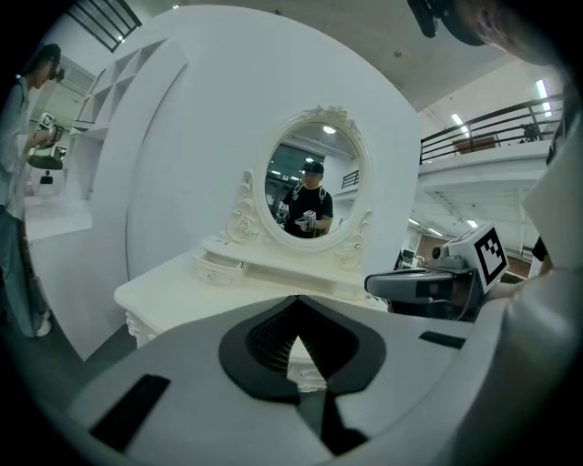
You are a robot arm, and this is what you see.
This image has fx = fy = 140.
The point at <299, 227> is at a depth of 65.3 cm.
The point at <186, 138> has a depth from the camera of 51.1 cm.
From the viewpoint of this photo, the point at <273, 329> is 7.1 cm away.
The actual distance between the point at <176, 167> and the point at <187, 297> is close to 62.5 cm.
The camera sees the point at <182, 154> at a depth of 52.3 cm.
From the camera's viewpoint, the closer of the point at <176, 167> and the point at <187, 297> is the point at <187, 297>.
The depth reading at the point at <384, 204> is 65.3 cm.
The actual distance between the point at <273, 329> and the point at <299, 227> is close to 58.8 cm.
